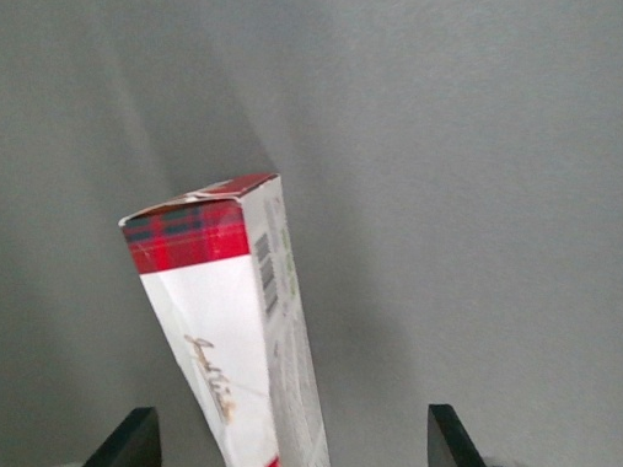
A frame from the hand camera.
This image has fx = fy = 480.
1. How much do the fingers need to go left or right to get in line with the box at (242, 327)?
Left: 15 millimeters.
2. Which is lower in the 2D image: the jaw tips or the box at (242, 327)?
The jaw tips.
